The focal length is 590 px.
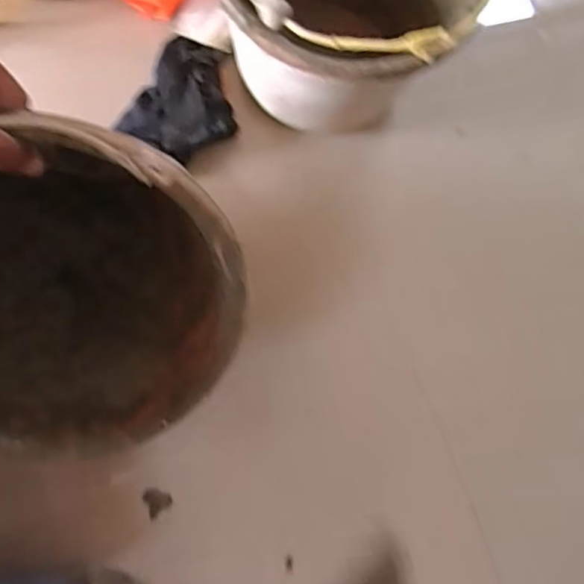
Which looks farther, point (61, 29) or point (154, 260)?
point (61, 29)

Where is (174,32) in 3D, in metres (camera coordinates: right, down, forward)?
(-0.145, -0.322, 0.687)

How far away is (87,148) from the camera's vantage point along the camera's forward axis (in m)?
0.353

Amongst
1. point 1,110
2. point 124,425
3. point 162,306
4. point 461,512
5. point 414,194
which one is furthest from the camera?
point 414,194

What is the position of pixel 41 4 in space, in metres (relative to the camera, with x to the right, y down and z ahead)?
(-0.325, -0.375, 0.695)

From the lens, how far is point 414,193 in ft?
2.235

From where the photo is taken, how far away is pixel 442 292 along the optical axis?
68.4 centimetres

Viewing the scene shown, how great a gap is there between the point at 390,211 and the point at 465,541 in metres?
0.328

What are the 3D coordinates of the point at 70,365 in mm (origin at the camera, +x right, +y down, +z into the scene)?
(-192, 62, 504)

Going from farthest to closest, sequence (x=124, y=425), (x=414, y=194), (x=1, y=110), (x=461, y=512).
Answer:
(x=414, y=194)
(x=461, y=512)
(x=124, y=425)
(x=1, y=110)

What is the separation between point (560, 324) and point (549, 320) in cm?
1.1

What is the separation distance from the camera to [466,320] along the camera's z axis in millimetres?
678

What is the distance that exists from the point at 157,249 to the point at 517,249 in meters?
0.385

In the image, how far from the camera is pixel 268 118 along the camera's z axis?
0.677 meters

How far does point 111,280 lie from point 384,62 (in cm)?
30.7

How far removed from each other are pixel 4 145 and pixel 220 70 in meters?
0.408

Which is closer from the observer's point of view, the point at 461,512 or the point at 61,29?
the point at 461,512

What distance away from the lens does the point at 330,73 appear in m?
0.493

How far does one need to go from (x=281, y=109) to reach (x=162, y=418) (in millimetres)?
351

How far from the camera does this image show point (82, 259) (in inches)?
20.65

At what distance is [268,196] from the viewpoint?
0.687 meters

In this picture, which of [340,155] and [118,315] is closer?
[118,315]

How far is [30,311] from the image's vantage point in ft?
1.640
